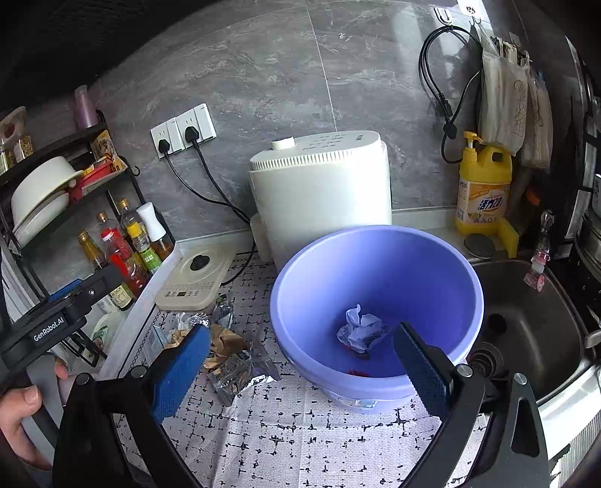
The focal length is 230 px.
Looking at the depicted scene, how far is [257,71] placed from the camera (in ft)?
1.153

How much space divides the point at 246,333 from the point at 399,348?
1.089 feet

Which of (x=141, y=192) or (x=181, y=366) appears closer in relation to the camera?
(x=181, y=366)

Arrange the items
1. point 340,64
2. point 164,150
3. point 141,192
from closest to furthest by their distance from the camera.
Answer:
point 340,64 → point 164,150 → point 141,192

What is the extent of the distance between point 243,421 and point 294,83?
58.9 cm

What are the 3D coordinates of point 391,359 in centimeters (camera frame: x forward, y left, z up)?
(27.5, -12.4, -13.8)

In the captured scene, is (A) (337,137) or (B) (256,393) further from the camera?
(A) (337,137)

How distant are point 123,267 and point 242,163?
1.292 ft

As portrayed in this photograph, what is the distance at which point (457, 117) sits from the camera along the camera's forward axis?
0.342 meters

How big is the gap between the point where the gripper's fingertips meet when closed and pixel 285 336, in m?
0.049

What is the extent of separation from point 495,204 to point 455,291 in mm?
368

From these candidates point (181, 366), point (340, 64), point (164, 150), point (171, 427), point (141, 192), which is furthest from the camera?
point (141, 192)

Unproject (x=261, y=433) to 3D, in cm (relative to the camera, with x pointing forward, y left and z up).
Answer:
(23.7, 5.2, -23.2)

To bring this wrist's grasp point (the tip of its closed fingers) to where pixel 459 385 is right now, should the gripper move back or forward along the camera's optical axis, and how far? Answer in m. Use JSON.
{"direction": "back", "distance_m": 0.071}

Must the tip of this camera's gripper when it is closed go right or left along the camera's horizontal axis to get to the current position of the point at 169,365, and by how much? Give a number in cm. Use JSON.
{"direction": "left", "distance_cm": 5.2}

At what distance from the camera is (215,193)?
21.03 inches

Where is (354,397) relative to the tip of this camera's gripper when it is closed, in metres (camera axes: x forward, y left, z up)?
(0.002, -0.035, -0.057)

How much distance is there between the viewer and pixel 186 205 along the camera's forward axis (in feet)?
1.851

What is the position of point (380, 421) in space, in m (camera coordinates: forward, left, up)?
(0.220, -0.099, -0.203)

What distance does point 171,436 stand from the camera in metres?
0.232

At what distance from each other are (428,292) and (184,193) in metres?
0.587

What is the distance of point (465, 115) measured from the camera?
13.18 inches

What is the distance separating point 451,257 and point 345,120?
35.3 centimetres

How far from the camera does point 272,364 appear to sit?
1.039 feet

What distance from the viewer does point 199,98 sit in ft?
1.277

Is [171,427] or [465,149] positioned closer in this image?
[171,427]

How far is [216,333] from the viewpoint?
32.7cm
